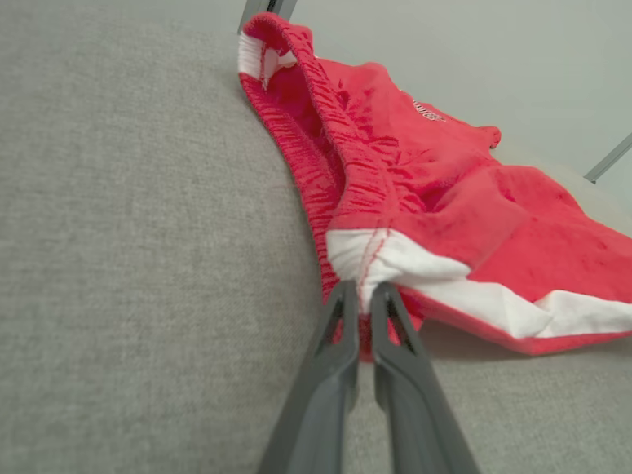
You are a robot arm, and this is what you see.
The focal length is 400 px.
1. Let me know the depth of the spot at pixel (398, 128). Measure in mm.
Around 211 millimetres
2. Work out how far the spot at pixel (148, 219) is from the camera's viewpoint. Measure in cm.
Around 14.1 centimetres
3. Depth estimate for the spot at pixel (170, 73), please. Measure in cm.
Around 21.5 centimetres
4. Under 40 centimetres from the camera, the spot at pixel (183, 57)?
Yes
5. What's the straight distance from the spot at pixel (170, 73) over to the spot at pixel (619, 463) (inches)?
Around 11.3 inches
